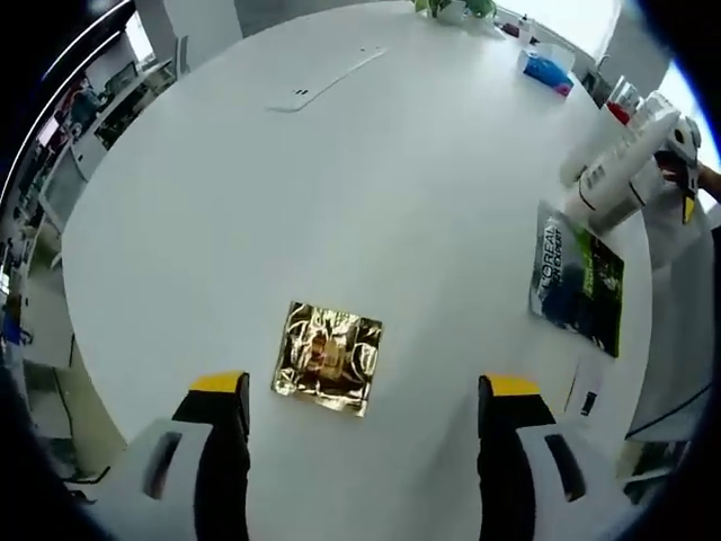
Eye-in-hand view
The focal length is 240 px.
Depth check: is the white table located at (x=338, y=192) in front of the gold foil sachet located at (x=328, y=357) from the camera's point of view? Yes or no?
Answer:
No
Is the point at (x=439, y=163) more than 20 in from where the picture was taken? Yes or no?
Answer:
No
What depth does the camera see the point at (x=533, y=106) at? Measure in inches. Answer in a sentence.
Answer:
The distance between the lens and the point at (x=533, y=106) is 9.9 in.
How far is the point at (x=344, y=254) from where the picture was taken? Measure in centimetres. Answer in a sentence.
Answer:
The point at (x=344, y=254) lies at roughly 16.6 cm from the camera.
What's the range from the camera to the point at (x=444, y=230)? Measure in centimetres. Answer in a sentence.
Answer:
Relative to the camera, the point at (x=444, y=230) sits at a depth of 17.1 cm.
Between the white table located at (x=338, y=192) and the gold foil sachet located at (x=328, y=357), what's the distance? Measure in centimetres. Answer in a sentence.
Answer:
The 3D distance between the white table located at (x=338, y=192) and the gold foil sachet located at (x=328, y=357) comes to 12.4 cm.
